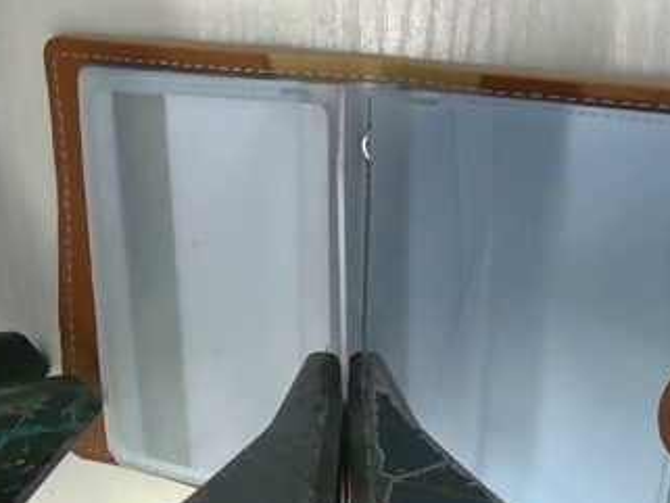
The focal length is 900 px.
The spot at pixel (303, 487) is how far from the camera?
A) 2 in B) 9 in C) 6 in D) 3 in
D)
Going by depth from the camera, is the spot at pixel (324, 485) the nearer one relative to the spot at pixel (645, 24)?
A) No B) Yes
B)
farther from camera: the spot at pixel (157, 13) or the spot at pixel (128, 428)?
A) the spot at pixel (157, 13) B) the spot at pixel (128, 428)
B)
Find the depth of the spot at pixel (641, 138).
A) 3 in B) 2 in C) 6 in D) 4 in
C)
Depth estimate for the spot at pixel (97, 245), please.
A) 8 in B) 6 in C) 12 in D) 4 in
A)
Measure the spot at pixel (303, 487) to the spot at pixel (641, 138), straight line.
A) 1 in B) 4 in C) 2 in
B)
